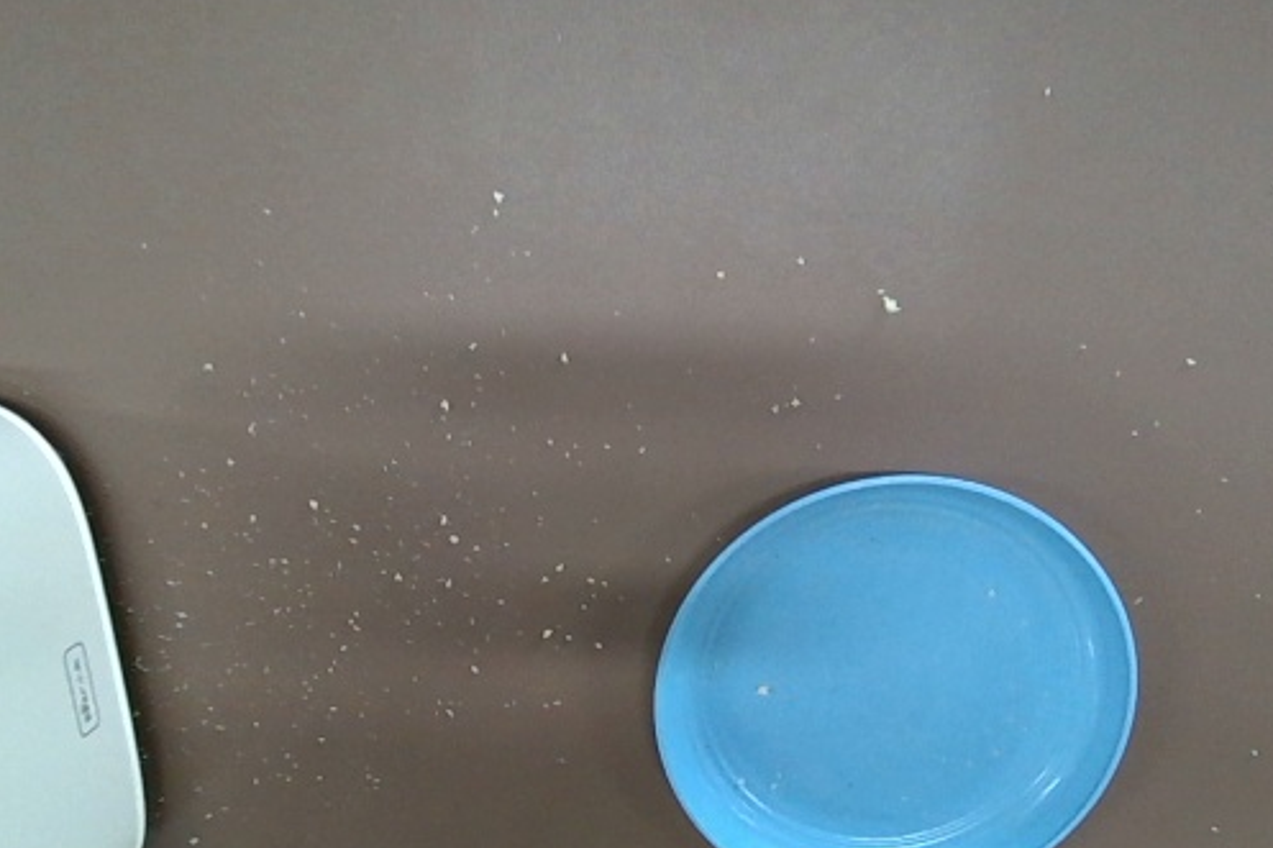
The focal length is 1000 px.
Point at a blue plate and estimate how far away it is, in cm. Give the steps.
Position in the image: (895, 703)
Opposite edges: (656, 691), (1135, 691)
Size in the image = 1135 - 656 = 479 px
Real size ~ 19.8 cm
Distance from the camera = focal length * real size / size in the image = 1000 * 19.8 / 479 = 41.3 cm
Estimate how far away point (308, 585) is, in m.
0.420
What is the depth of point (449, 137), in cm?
36.6
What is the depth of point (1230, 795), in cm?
44.7
